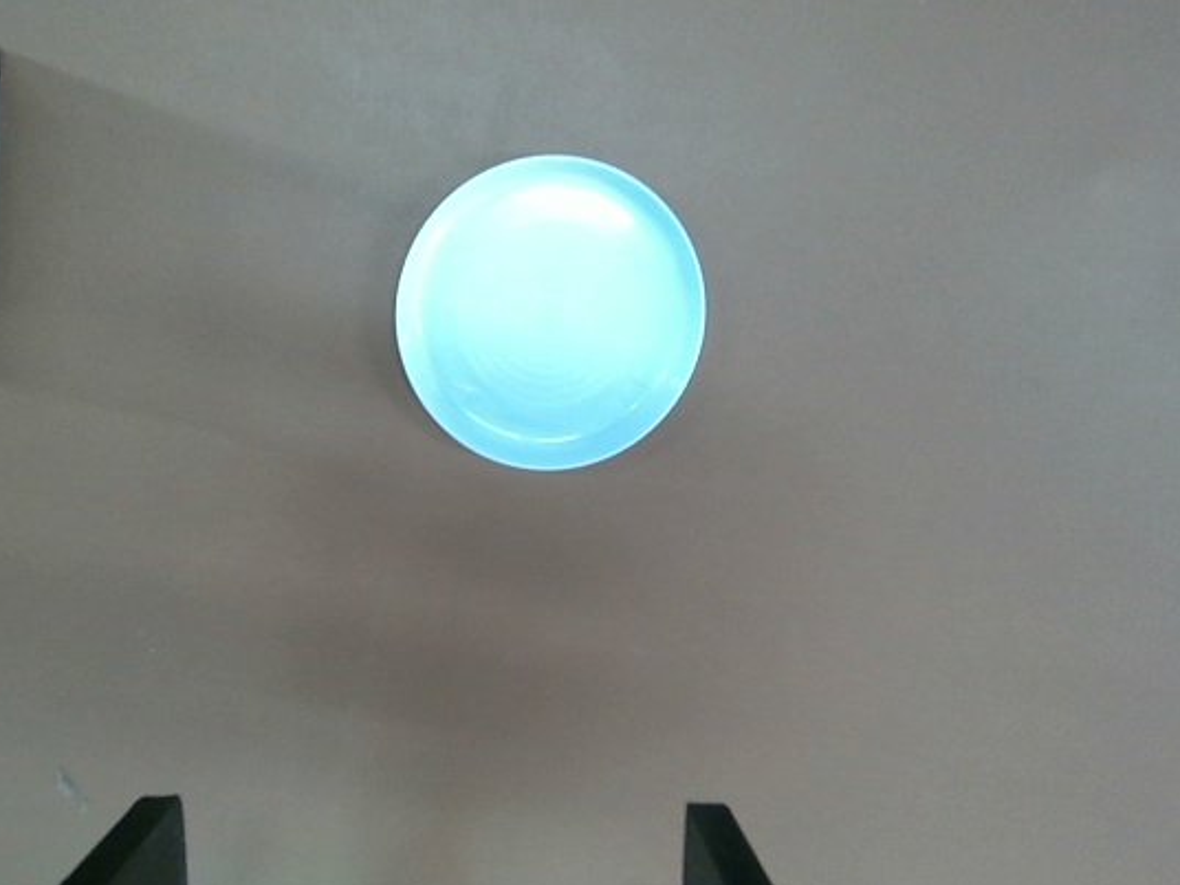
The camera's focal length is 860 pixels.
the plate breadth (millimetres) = 185
